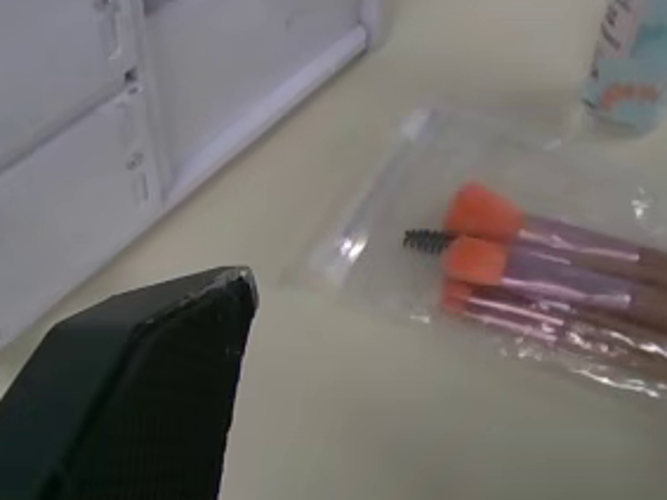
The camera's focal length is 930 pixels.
1. Which is the far one, point (137,404) or point (123,170)?
point (123,170)
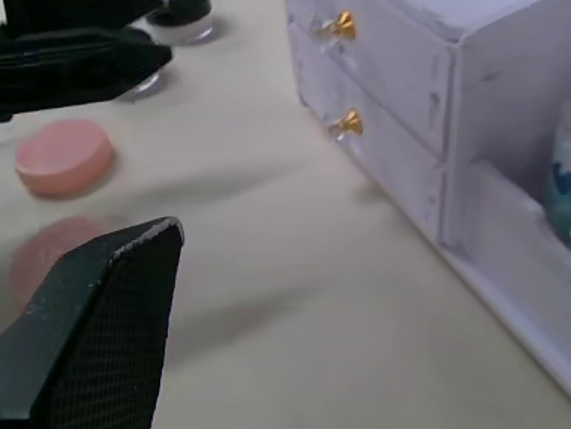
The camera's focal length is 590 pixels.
2. Which is the far one, the pink compact at (65,158) or point (493,74)?
pink compact at (65,158)
